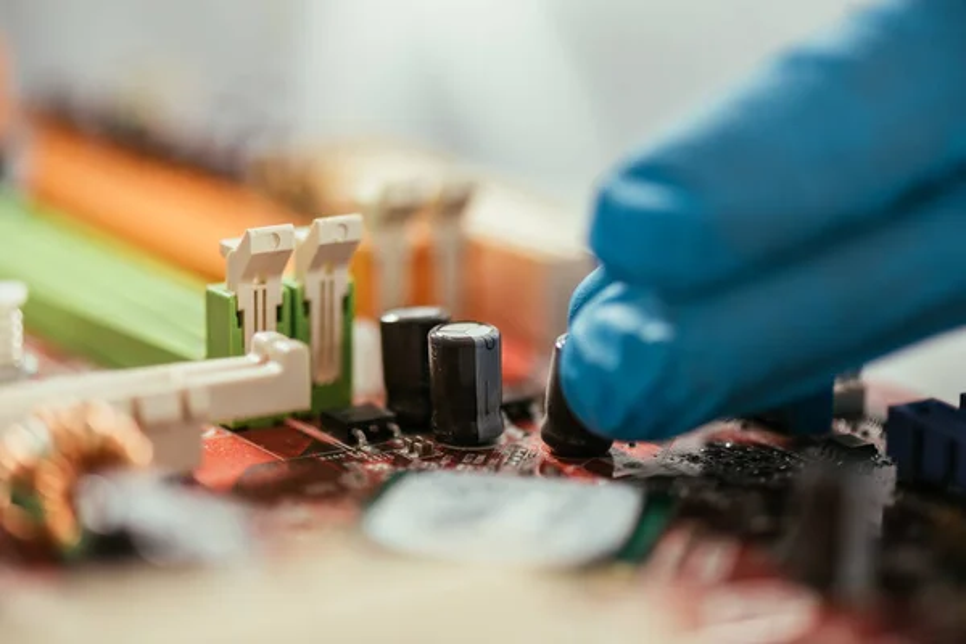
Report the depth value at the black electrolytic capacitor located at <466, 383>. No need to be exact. The distance from the camera to the black electrolytic capacitor located at <466, 383> is 10 inches.
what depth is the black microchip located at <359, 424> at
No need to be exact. Along the camera's viewing axis, the black microchip located at <359, 424> is 10 inches out.
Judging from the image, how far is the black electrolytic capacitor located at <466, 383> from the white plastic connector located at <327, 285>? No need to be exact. The distance separating the black electrolytic capacitor located at <466, 383> and the white plastic connector located at <327, 285> is roughly 1 inch.
